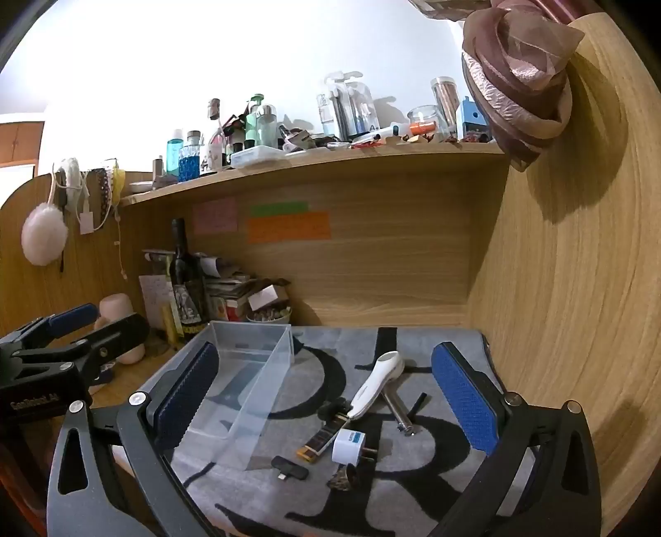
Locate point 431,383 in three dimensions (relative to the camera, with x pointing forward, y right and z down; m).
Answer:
(0.349, 0.169, 0.171)

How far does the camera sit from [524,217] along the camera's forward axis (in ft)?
0.820

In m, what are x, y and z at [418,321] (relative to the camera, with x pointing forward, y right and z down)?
(0.569, 0.224, 0.113)

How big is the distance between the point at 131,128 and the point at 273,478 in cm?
112.8

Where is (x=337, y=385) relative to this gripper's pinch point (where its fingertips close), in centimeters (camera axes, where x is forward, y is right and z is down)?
(24.9, 2.0, 14.0)

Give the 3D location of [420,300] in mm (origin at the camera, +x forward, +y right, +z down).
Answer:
(556, 221, 59)

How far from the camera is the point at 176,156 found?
486mm

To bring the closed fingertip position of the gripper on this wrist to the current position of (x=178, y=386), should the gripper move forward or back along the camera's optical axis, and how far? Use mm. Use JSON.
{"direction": "back", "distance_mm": 59}

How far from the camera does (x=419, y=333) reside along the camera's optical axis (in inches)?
19.08

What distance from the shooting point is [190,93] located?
566 millimetres

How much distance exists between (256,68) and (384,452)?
857 millimetres

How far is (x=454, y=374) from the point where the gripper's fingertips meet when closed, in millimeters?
67

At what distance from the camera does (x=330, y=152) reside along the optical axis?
0.319 m

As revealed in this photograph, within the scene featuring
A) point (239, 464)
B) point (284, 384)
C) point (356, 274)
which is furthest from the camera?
point (356, 274)

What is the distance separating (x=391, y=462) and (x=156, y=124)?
1.050 meters

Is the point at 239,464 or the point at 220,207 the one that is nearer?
the point at 239,464

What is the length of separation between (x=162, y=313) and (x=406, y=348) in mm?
560

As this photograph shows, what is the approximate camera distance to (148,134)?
634 millimetres

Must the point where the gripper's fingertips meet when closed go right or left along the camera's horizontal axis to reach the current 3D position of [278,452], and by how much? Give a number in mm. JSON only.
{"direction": "left", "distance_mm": 57}

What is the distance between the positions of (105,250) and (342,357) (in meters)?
0.574

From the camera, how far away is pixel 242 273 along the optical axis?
0.623 m

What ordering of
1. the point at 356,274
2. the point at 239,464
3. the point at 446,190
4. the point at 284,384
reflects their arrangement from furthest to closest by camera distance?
1. the point at 356,274
2. the point at 446,190
3. the point at 284,384
4. the point at 239,464

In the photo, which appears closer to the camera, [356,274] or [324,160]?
[324,160]

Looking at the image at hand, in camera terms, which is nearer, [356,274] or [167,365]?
[167,365]

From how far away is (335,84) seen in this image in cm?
43.1

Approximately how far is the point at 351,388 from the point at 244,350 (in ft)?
0.715

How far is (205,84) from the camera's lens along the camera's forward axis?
55.0 centimetres
